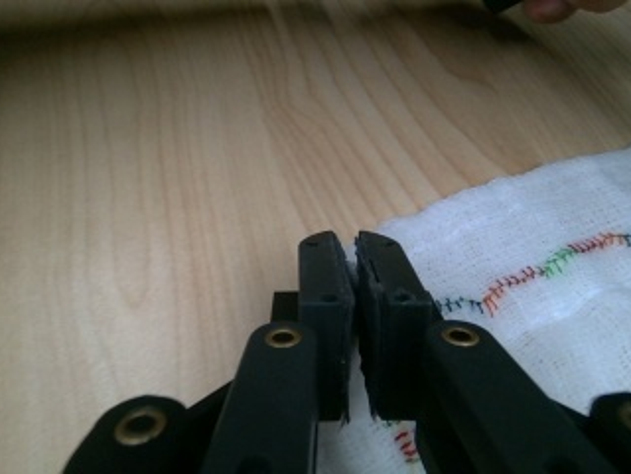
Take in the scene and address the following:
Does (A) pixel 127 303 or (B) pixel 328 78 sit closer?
(A) pixel 127 303

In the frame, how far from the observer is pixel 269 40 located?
0.160 m

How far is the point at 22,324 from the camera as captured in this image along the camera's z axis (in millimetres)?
104

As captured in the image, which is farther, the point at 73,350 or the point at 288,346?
the point at 73,350

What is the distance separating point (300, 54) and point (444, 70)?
0.178ft

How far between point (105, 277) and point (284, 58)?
0.098m

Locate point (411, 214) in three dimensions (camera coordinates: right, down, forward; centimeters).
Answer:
(2.9, -0.7, 12.9)

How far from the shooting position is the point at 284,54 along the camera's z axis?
0.157 meters

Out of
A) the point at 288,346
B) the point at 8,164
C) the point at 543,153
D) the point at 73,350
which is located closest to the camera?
the point at 288,346

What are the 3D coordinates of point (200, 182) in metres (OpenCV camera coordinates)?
(-0.034, -0.016, 0.128)

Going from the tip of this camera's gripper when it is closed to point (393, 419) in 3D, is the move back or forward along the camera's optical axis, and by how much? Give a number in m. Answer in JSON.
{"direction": "back", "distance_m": 0.035}

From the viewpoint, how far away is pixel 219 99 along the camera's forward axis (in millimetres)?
144

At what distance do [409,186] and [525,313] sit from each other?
0.049 metres

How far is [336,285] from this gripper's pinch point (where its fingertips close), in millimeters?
34

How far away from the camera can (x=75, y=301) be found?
0.108 m

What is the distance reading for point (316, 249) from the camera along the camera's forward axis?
0.092 metres

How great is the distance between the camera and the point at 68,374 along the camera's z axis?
0.100 metres

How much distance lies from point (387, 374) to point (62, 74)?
144 millimetres

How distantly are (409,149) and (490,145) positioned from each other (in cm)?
2.9

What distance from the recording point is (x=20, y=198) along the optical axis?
0.120m

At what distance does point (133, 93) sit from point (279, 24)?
62 mm

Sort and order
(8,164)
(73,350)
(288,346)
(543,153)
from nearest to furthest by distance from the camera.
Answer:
(288,346)
(73,350)
(8,164)
(543,153)

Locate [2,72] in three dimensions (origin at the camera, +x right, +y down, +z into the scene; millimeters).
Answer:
(-105, -55, 141)

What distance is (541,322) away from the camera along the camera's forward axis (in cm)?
10.6

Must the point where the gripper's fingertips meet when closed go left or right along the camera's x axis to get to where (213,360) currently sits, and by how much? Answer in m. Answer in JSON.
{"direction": "left", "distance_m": 0.032}

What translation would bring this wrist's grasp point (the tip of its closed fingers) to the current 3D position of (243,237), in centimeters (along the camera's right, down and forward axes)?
(-2.8, -0.6, 0.8)

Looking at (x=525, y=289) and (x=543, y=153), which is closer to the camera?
(x=525, y=289)
